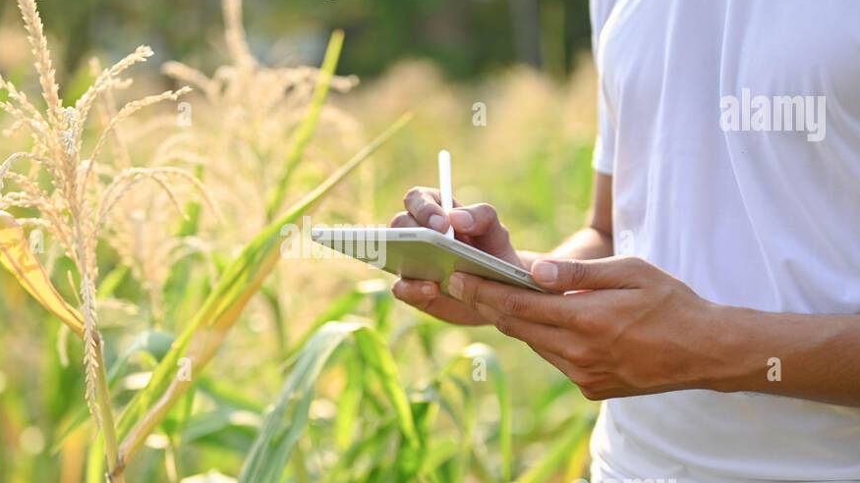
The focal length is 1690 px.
the t-shirt sleeve @ (596, 26) depth = 1.6 m
the white tablet depth = 1.3 m
pixel (712, 48) depth = 1.4 m
pixel (679, 364) depth = 1.3 m
